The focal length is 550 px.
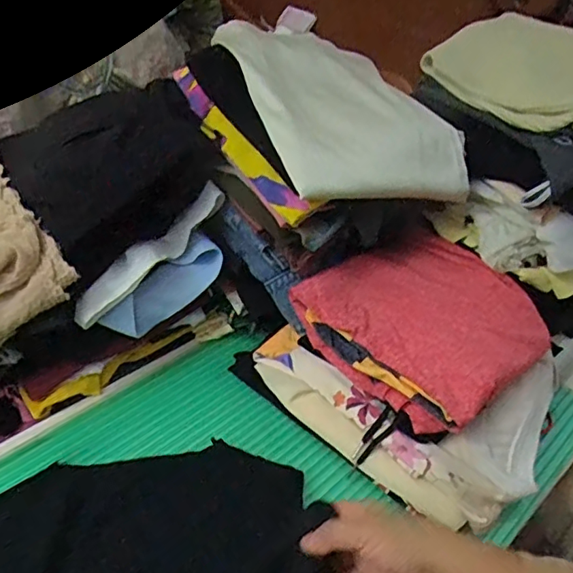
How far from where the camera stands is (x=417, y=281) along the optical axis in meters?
0.66

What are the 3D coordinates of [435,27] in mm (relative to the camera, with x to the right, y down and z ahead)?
(224, -387, 817)

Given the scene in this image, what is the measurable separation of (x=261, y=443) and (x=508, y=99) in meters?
0.56

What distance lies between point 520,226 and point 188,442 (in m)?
0.46

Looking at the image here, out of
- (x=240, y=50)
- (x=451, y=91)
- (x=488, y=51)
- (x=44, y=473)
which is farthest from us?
(x=488, y=51)

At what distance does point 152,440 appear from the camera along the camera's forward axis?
630mm

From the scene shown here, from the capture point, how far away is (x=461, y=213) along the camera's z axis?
692 millimetres

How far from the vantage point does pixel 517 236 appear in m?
0.65

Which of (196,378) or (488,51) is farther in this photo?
(488,51)

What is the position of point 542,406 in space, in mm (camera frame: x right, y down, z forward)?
(297, 139, 634)

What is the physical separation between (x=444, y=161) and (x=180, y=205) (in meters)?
0.31

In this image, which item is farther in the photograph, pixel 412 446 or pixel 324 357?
pixel 324 357

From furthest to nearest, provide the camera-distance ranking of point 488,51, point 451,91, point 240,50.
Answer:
point 488,51 > point 451,91 > point 240,50

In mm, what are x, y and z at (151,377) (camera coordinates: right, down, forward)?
(-167, 112, 674)

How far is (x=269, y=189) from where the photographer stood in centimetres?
57.5

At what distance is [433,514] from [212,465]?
22.7 centimetres

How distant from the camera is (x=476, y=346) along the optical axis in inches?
23.12

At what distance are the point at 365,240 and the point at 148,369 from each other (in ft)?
1.03

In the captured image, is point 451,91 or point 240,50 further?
point 451,91

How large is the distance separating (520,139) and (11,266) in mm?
557

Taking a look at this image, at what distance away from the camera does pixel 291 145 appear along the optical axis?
560 millimetres

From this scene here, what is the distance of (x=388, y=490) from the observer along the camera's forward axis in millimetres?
560

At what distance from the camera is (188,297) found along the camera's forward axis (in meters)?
0.65
